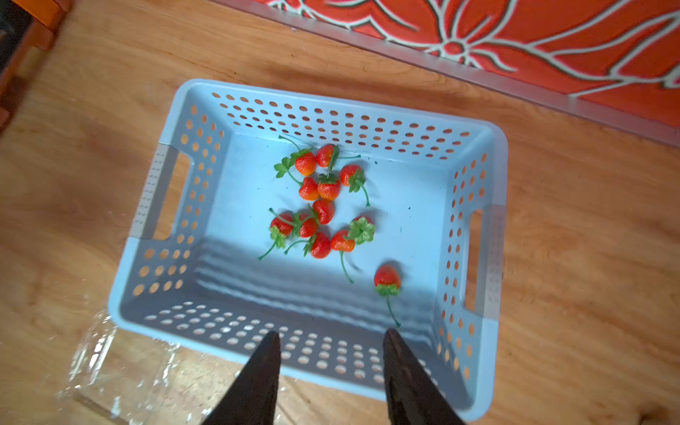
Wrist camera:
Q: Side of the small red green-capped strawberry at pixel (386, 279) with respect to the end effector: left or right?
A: Right.
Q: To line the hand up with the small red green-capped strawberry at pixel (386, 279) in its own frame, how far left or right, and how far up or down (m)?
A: Right by 0.053 m / down by 0.083 m.
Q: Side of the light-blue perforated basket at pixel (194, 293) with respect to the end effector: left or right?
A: Left.
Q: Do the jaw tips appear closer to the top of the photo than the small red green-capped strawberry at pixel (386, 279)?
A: No.
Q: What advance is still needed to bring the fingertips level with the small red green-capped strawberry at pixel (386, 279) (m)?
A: 0.128 m.
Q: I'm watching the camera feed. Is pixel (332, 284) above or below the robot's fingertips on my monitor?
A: Above.
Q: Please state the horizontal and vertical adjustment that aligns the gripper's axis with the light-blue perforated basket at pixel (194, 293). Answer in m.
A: Left by 0.159 m / down by 0.112 m.
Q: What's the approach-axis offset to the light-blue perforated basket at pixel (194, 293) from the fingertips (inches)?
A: 5.4 in.
